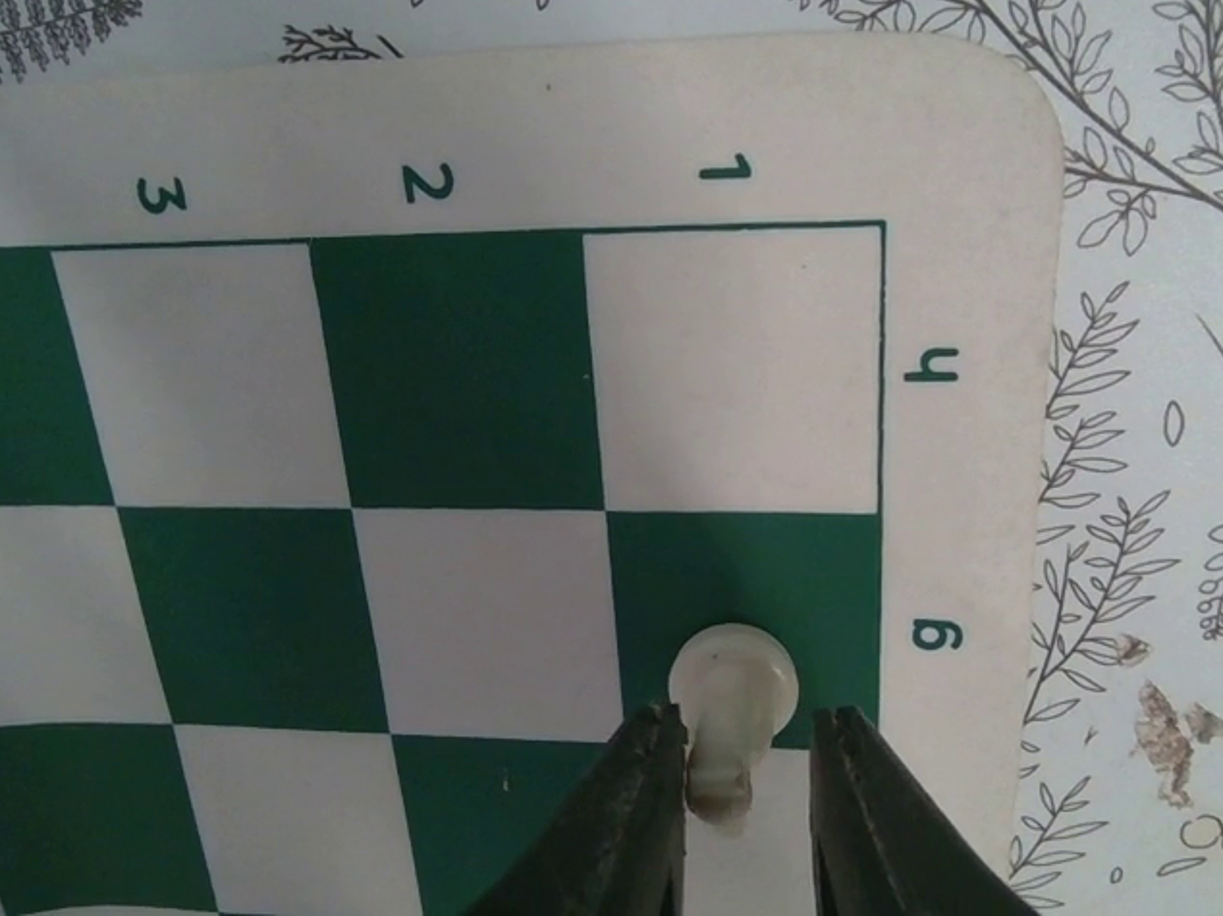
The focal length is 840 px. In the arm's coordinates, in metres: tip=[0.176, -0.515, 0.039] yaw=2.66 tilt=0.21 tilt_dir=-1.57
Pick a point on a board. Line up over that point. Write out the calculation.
Board: at (471, 367)
Spot straight below the gripper: (753, 696)
Gap right in the image ≈ -0.038 m
Gap up in the image ≈ 0.041 m
Image right, in the arm's axes = (cos(yaw), sin(yaw)) = (cos(2.66), sin(2.66)) = (-0.886, 0.463)
Image up, in the arm's axes = (-sin(yaw), cos(yaw)) = (-0.463, -0.886)
Move = gap right × image right + gap up × image up = -0.038 × (-0.886, 0.463) + 0.041 × (-0.463, -0.886) = (0.015, -0.054) m
Target = tip + move = (0.176, -0.515) + (0.015, -0.054) = (0.191, -0.569) m
Distance to move = √(0.015² + (-0.054)²) = 0.056 m
Lined up before moving (within 0.02 m)? 0.056 ≥ 0.02, so no
